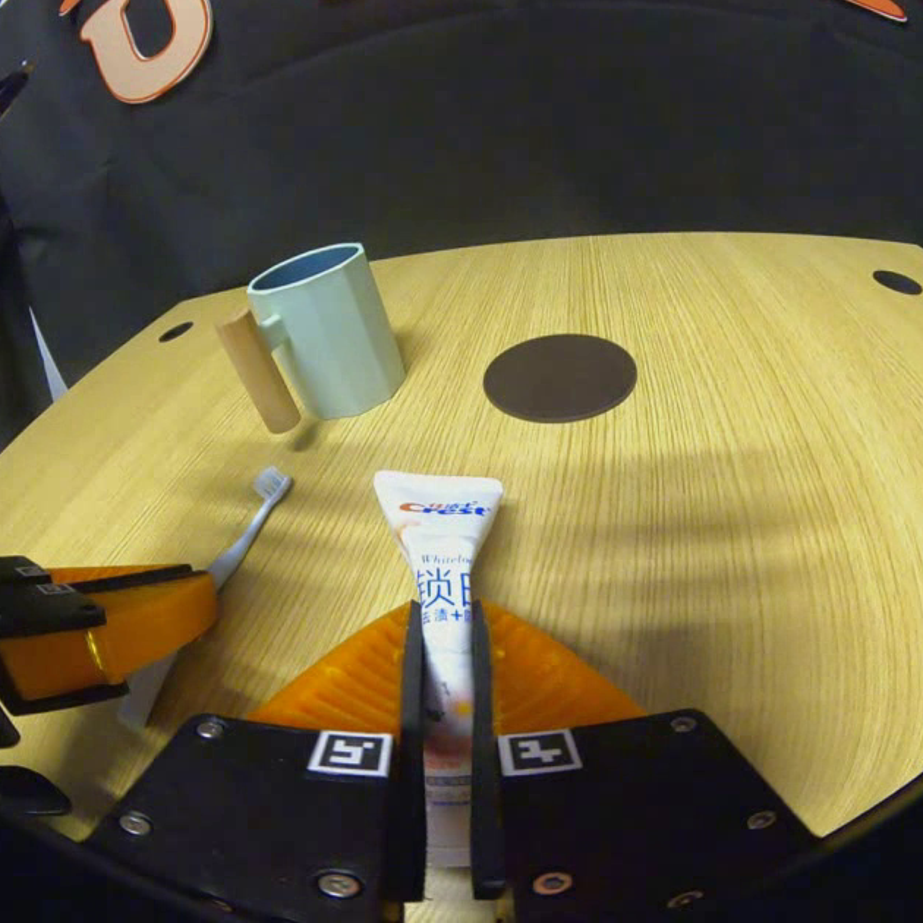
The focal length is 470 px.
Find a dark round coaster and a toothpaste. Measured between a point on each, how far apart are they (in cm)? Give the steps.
Dark round coaster: pixel (560, 377), depth ≈ 26.7 cm
Toothpaste: pixel (443, 557), depth ≈ 14.6 cm
Gap in the image plane ≈ 10.2 cm
Depth gap = 26.7 - 14.6 = 12.1 cm
Distance = sqrt(gap in the image plane^2 + depth gap^2) = sqrt(10.2^2 + 12.1^2) = 15.8 cm
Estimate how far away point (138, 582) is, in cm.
14.4
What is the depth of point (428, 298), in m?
0.42
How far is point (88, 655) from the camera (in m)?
0.09
